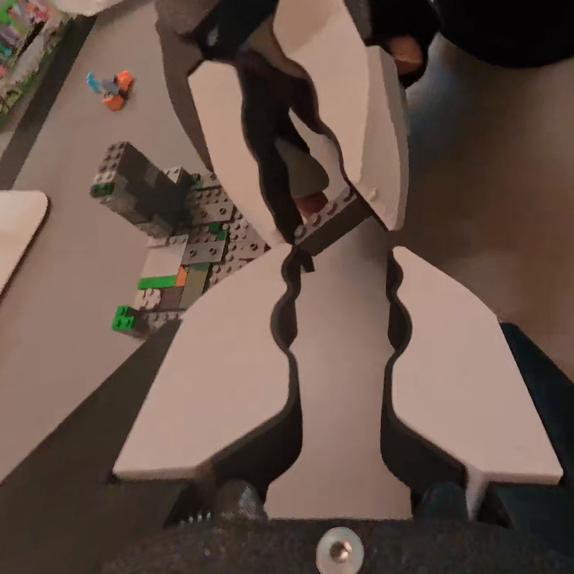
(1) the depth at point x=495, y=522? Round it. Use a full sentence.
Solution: Point x=495, y=522 appears at a camera distance of 6 centimeters.
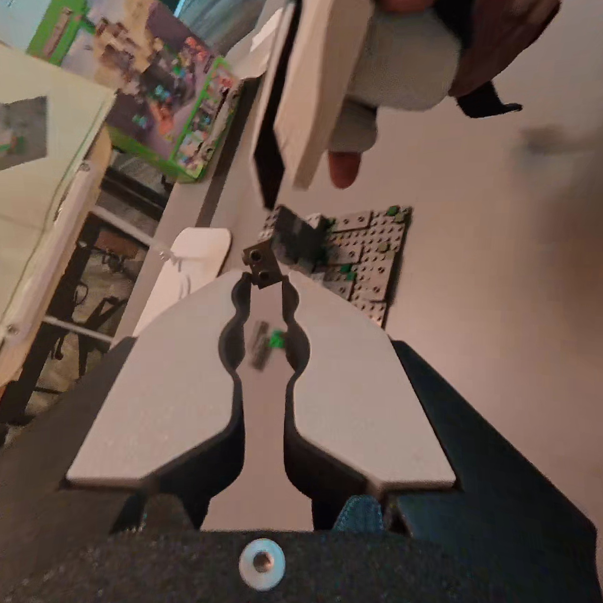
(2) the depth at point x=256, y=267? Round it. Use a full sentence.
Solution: Point x=256, y=267 appears at a camera distance of 14 centimeters.
